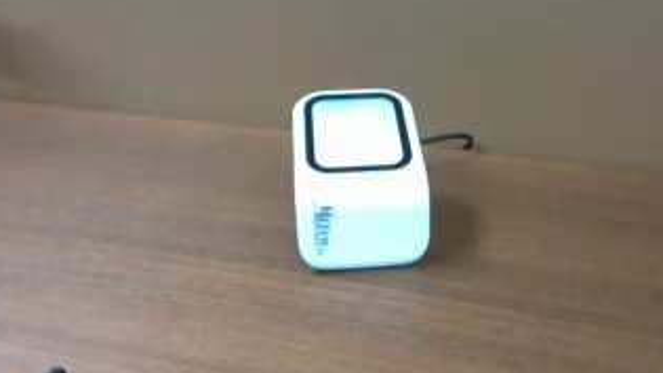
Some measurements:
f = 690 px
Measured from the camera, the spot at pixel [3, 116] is 760 millimetres away.
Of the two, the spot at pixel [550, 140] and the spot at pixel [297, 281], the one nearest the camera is the spot at pixel [297, 281].
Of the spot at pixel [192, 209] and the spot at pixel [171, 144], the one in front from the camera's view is the spot at pixel [192, 209].
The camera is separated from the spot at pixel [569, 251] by 474 millimetres.
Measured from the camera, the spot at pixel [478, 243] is 493 millimetres away.
